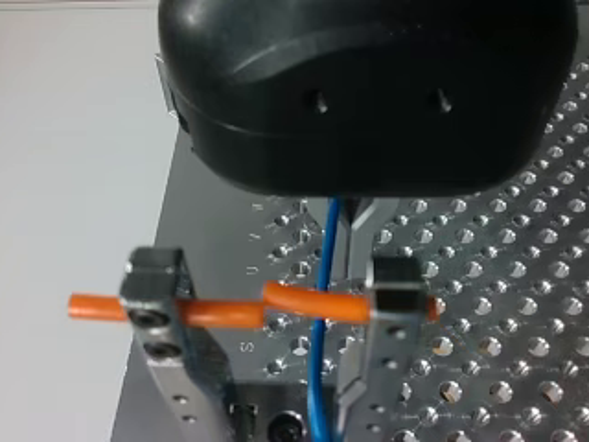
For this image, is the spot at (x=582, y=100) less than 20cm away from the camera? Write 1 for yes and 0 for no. 0
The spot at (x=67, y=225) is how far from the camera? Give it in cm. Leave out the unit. 29.9
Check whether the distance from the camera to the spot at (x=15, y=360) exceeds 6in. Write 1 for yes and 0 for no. 1
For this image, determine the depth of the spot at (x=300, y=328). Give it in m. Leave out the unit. 0.242
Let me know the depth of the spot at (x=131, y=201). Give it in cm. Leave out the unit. 30.9
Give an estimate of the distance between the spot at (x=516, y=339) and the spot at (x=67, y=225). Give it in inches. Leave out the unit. 9.0
